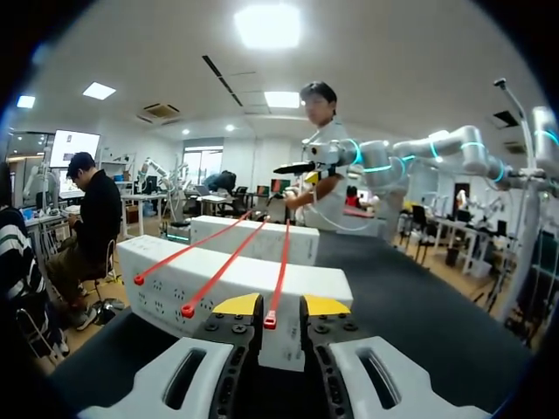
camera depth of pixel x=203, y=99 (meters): 2.7
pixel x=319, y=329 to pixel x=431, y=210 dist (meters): 5.6
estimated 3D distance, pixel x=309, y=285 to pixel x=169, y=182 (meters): 2.8
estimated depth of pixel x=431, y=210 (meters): 4.0
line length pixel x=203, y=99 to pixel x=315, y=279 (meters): 3.7
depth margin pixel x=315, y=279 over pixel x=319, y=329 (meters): 0.1
